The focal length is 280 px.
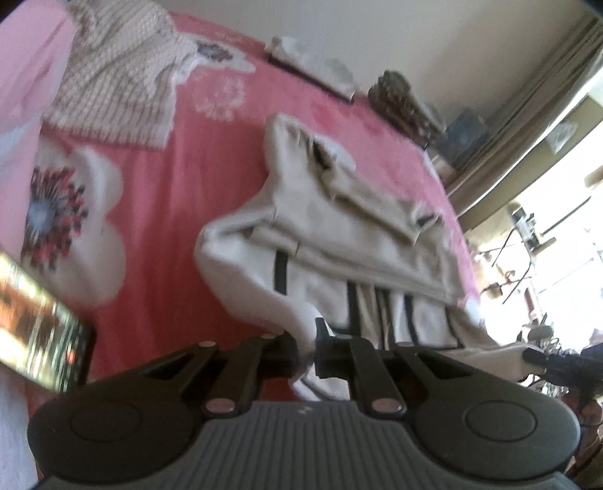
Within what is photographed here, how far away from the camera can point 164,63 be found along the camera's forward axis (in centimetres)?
34.3

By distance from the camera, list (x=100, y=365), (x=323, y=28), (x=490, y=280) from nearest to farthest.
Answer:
(x=100, y=365) < (x=323, y=28) < (x=490, y=280)

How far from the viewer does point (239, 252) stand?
30.3 cm

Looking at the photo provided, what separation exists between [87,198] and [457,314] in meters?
0.598

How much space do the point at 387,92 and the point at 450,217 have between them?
47.3 centimetres

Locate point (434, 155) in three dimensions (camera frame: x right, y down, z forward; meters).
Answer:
(0.874, -0.685, 1.644)

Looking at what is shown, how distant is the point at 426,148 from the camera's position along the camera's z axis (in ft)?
2.937

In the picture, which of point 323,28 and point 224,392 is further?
point 323,28

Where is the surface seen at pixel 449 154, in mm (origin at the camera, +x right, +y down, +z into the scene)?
(976, -695, 1602)

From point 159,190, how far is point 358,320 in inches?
11.36

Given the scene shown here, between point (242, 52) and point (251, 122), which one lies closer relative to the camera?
point (251, 122)

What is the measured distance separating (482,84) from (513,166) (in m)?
0.589

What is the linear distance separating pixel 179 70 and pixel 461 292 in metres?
0.668

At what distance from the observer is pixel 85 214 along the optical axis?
22.7 centimetres

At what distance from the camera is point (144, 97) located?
31.8 cm

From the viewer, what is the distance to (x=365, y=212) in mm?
454

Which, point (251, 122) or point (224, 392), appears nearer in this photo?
point (224, 392)

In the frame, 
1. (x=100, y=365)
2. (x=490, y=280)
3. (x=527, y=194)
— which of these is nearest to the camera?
(x=100, y=365)

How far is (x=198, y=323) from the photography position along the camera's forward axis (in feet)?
0.791

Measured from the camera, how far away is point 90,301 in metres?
0.194

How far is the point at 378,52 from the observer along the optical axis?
1.303 metres

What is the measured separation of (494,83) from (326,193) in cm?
183.9

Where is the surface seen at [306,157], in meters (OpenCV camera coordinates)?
(0.006, -0.166, 0.444)
